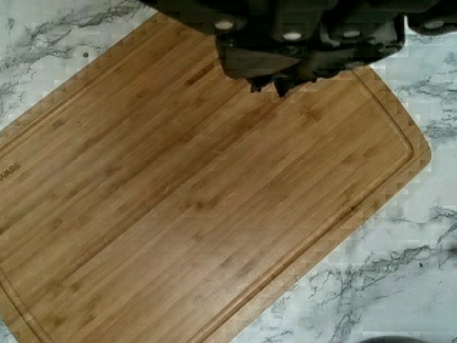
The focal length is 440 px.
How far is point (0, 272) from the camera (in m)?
0.412
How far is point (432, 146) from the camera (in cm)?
43.8
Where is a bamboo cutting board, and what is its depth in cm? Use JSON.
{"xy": [183, 199], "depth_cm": 41.9}
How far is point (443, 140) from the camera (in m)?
0.439
